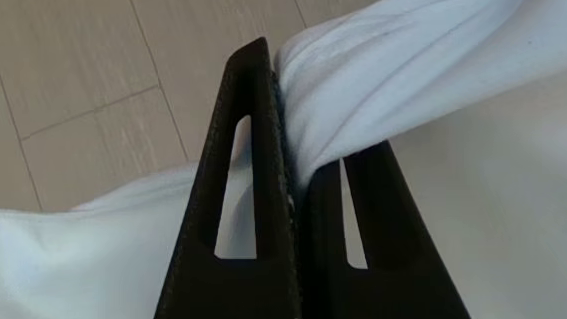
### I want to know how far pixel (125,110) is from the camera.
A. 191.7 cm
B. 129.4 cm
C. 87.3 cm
C

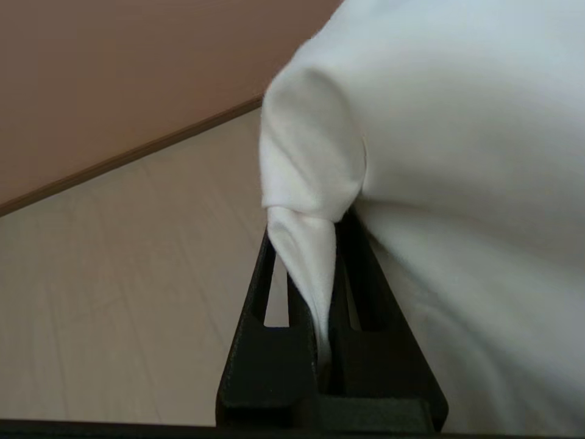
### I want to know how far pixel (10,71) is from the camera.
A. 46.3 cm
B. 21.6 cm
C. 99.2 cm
C

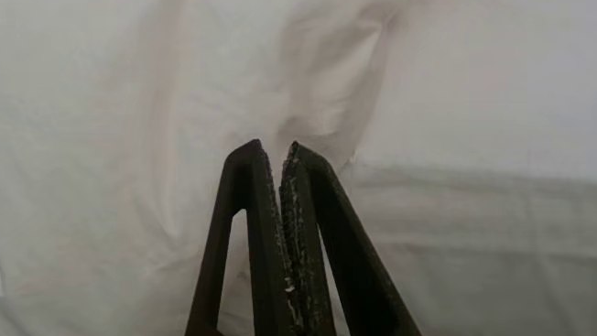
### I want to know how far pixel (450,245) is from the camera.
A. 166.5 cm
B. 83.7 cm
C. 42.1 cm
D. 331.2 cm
C

